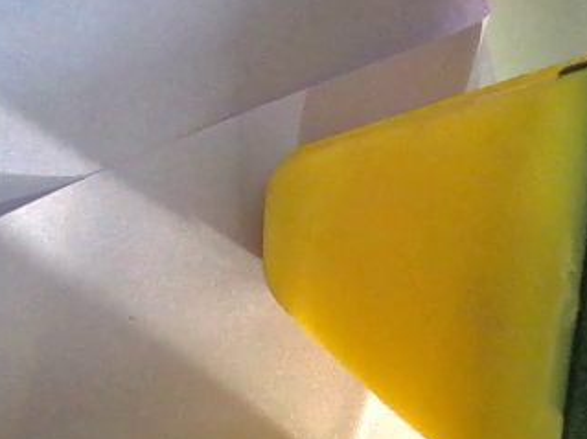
I need the actual distance from pixel (427, 175) to pixel (317, 348), not the on-screen one. Give it in cm. Answer: 3.5 cm
Tell me: pixel (317, 348) or pixel (514, 322), which is nearer the camera? Answer: pixel (514, 322)
distance camera pixel (142, 90)
Give it in cm. Answer: 7.7 cm
If I drew a straight line from pixel (2, 326) to pixel (142, 90), how long would it be? Give it in cm. Answer: 2.7 cm
Estimate how far from the lens pixel (2, 326) is. Give it in cm. Answer: 6.9 cm
Camera distance of pixel (6, 338)? Give it in cm. Answer: 6.9 cm
What is the depth value of pixel (142, 182)? Give it in cm. Answer: 7.7 cm
Looking at this photo, what's the depth of pixel (427, 175)? Give it in cm. Answer: 5.9 cm
